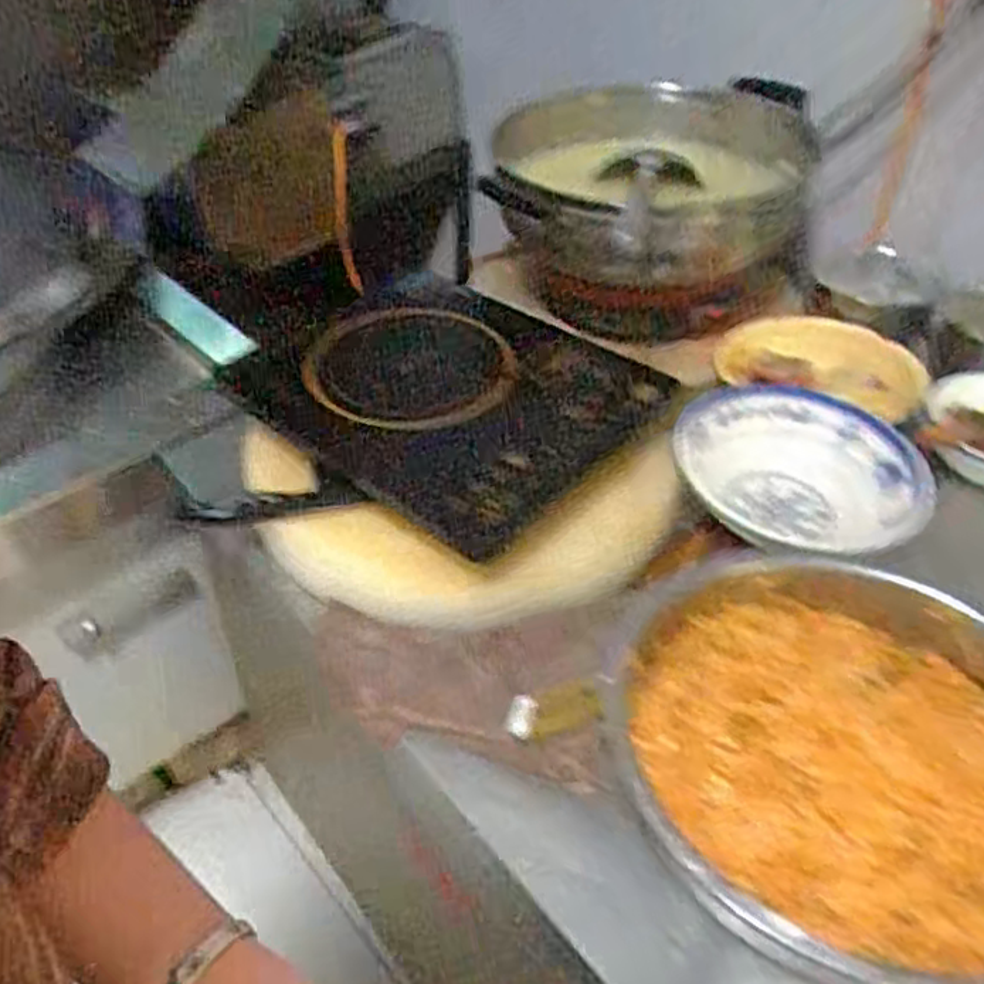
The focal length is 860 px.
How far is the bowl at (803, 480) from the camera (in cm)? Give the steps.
Edge pixels: (672, 454), (937, 487)
True span ≈ 24.5 cm
Apparent span = √((937 − 672)² + (487 − 454)²) = 267 px
Depth = focal length × true span / apparent span = 860 × 24.5 / 267 = 78.9 cm
